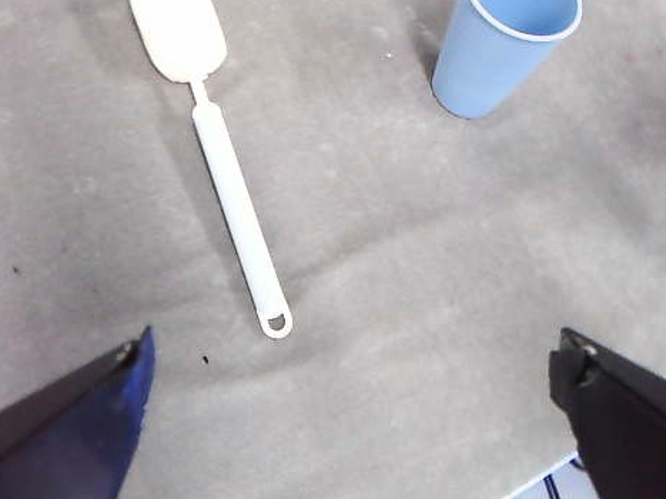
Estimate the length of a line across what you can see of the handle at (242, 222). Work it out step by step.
Actual size: about 17.0 cm
Opposite edges: (202, 100), (281, 336)
Size in the image = sqrt((281 - 202)^2 + (336 - 100)^2) = 249 px
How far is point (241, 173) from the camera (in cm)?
43.1
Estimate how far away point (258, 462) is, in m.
0.365
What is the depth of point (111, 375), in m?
0.111
